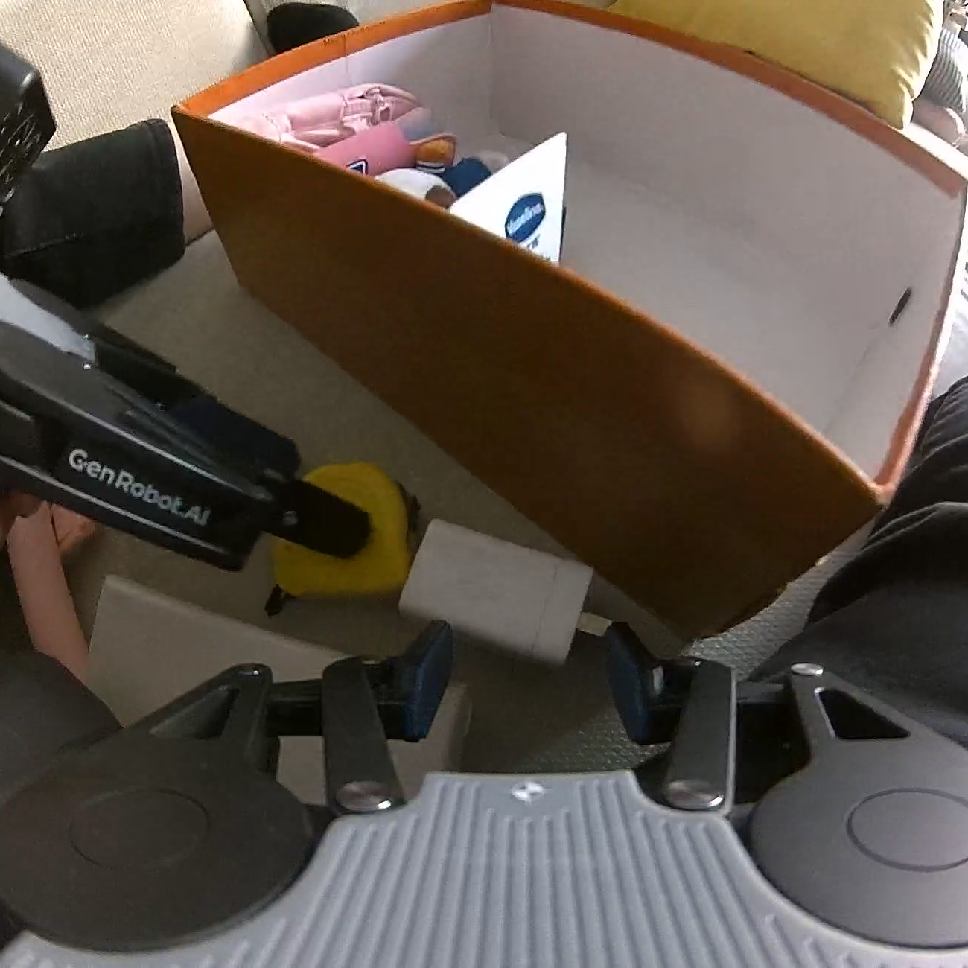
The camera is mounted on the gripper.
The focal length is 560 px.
If someone behind the camera can't find the white rectangular plug adapter at (496, 587), should I say check to the left or right of the pink soft toy at (347, 120)?
right
Suppose the white rectangular plug adapter at (496, 587) stays put and the pink soft toy at (347, 120) is blown toward it. Would the pink soft toy at (347, 120) drift to the right in the photo?
yes
If the photo is revealed on screen with a downward wipe, which of the white rectangular plug adapter at (496, 587) or the pink soft toy at (347, 120) shows up first?
the pink soft toy
